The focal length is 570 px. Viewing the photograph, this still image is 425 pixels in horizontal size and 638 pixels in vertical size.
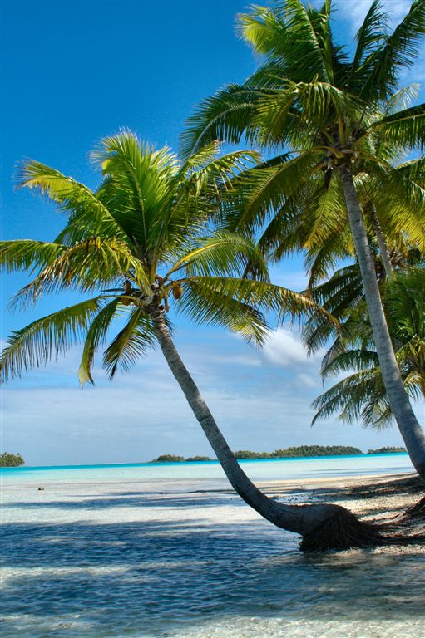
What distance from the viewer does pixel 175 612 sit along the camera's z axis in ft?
19.7

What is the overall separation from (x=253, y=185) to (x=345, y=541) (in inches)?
256

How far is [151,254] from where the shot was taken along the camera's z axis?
31.3ft

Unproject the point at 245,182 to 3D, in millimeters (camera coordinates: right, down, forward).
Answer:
(613, -2523, 10492)

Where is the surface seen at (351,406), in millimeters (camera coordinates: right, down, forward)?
(4958, 3132, 20312)

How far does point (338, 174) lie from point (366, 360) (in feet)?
25.8

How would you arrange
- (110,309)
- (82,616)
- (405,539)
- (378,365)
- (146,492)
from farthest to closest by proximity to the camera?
1. (146,492)
2. (378,365)
3. (110,309)
4. (405,539)
5. (82,616)

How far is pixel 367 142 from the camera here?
13.6 metres

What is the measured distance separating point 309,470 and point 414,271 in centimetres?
3292

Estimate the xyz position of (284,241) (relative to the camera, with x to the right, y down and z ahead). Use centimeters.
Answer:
(176, -191, 1398)

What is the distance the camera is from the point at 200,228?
10016mm

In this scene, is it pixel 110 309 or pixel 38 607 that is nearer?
pixel 38 607

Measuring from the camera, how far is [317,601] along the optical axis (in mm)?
6000

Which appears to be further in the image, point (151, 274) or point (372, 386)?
point (372, 386)

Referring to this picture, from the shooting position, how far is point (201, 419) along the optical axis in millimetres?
9195

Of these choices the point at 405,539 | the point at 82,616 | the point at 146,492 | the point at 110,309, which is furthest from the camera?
the point at 146,492

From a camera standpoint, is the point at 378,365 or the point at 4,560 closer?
the point at 4,560

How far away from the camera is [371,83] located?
1099cm

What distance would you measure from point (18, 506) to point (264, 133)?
15955 millimetres

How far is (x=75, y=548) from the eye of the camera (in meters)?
10.7

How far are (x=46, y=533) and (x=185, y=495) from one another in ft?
32.8

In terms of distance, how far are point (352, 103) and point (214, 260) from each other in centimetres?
391

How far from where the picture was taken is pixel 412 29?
1041cm
